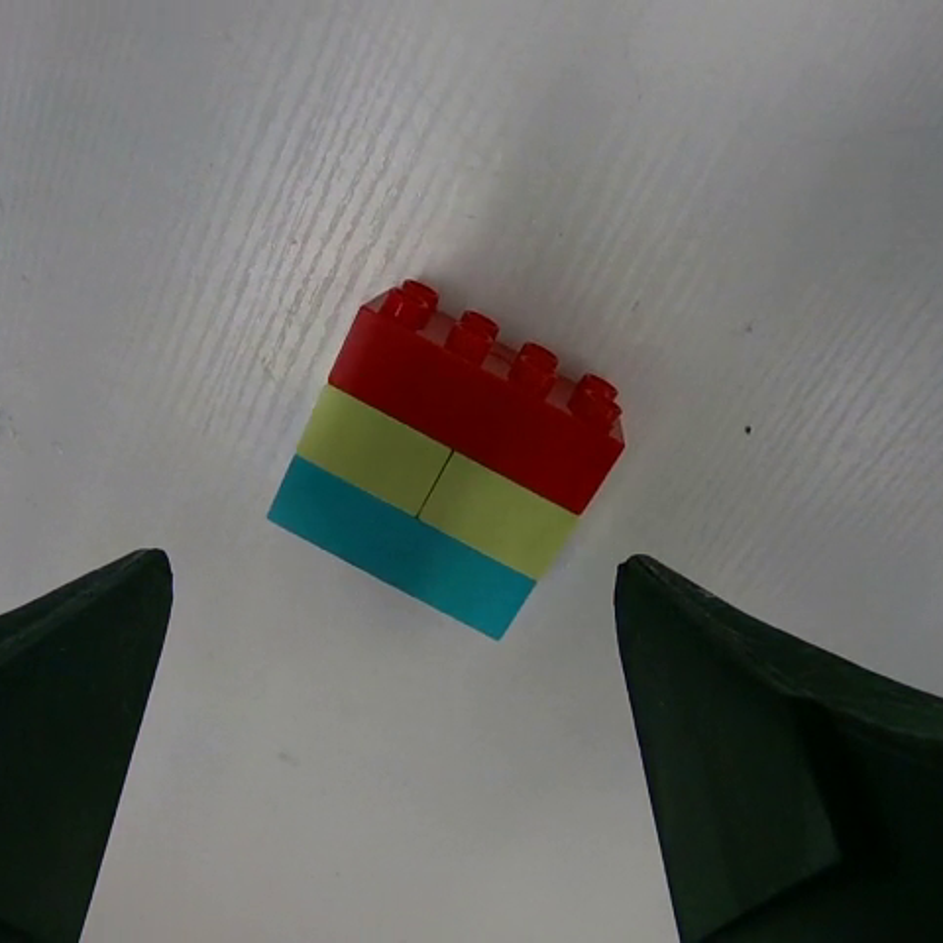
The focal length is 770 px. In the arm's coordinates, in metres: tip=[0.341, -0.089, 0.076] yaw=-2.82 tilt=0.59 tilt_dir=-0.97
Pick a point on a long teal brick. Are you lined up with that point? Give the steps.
Long teal brick: at (325, 509)
Going straight down, the gripper lands at: (414, 519)
Offset right in the picture ≈ -0.021 m
Offset up in the picture ≈ 0.002 m
Picture right, in the arm's axes = (cos(yaw), sin(yaw)) = (cos(-2.82), sin(-2.82)) = (-0.949, -0.316)
Picture up, in the arm's axes = (-sin(yaw), cos(yaw)) = (0.316, -0.949)
Move = offset right × picture right + offset up × picture up = -0.021 × (-0.949, -0.316) + 0.002 × (0.316, -0.949) = (0.021, 0.005) m
Target = tip + move = (0.341, -0.089) + (0.021, 0.005) = (0.362, -0.084) m
Length of the move = √(0.021² + 0.005²) = 0.022 m
Lined up (within 0.02 m)? 0.022 ≥ 0.02, so no
